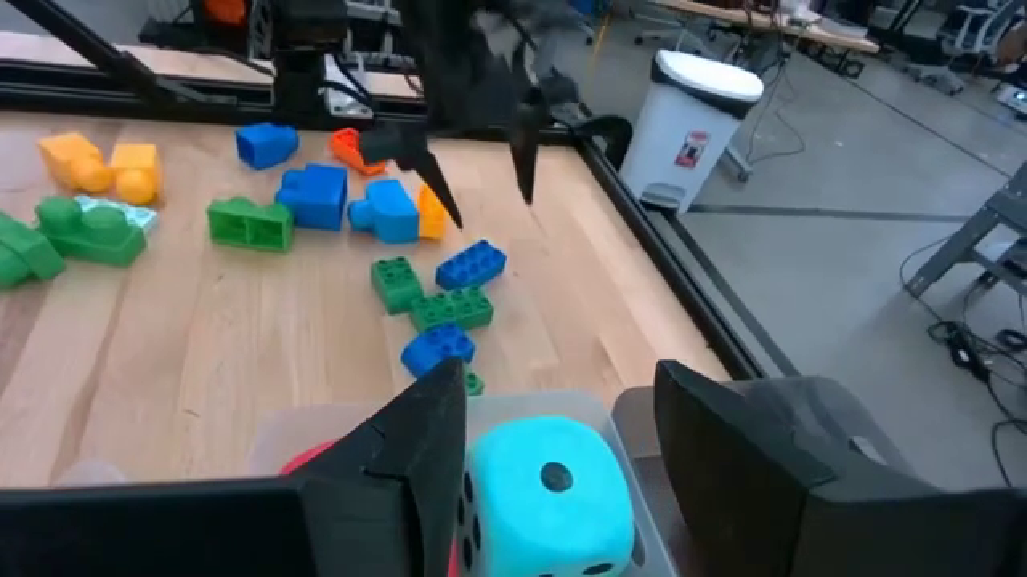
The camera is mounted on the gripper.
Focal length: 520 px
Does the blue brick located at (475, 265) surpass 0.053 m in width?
no

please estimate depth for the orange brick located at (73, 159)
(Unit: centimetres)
43.8

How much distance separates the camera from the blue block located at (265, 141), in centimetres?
52.2

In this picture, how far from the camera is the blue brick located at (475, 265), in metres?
0.474

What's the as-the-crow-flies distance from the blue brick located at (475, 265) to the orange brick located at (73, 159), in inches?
14.0

